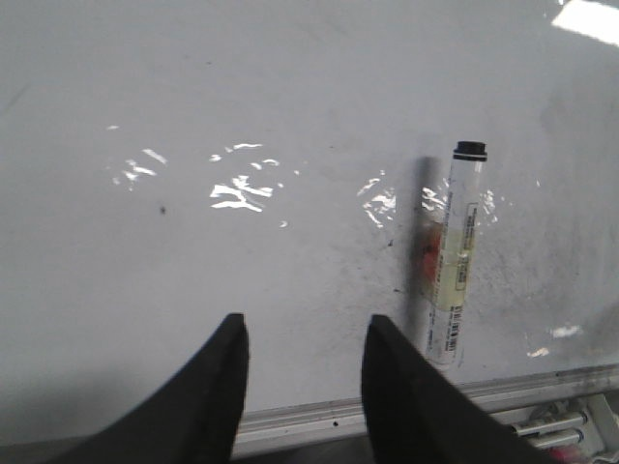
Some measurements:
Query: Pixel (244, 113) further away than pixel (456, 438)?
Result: yes
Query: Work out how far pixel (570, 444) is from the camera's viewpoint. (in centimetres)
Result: 32.3
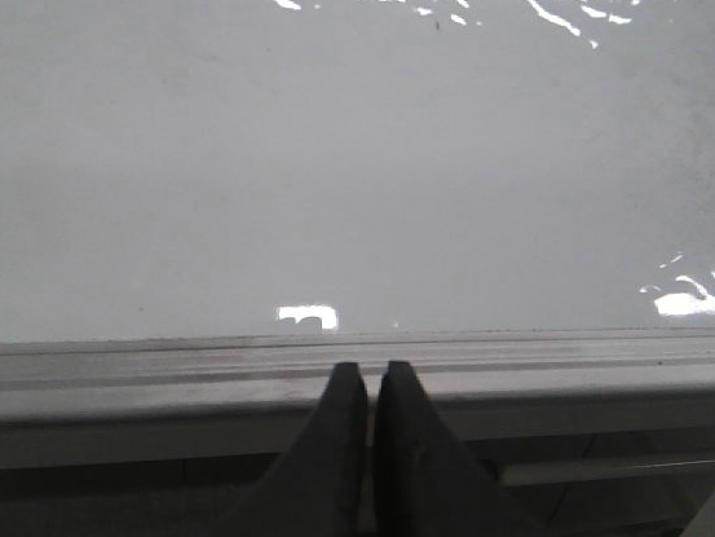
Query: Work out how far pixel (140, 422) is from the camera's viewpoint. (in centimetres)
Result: 16.2
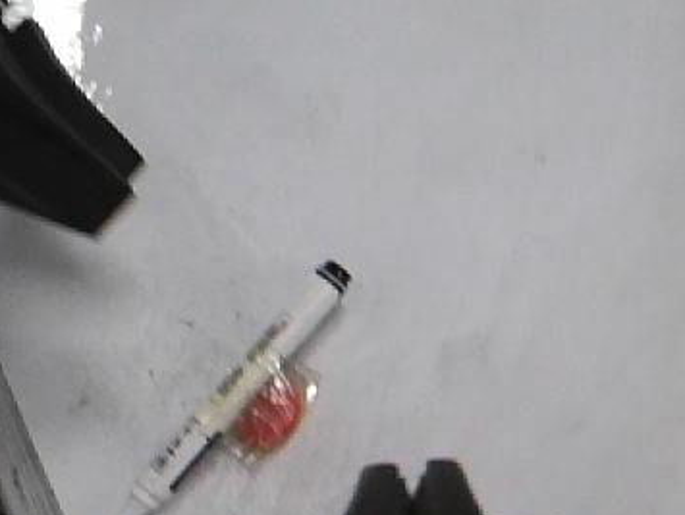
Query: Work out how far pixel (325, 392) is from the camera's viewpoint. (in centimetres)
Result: 37.8
